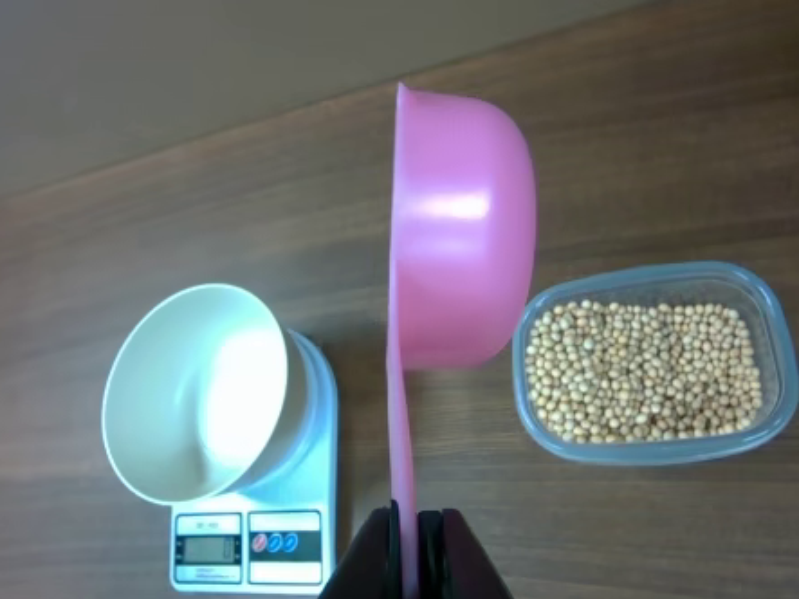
(1) If this photo were cropped to just its right half, would most of the small white scale near (253, 534) survive the crop?
A) yes
B) no
Solution: B
(2) From which side should air be blown at the bowl near (689, 282) to move it away from the photo's middle, left or right?
A) left
B) right
Solution: A
(3) Is the bowl near (689, 282) less or more of a hazard to an arm working on the left side of the view than to one on the right?
A) less
B) more
Solution: A
(4) Measured horizontally, which side edge of the photo is a shorter distance from the small white scale near (253, 534): right or left?
A) right
B) left
Solution: B
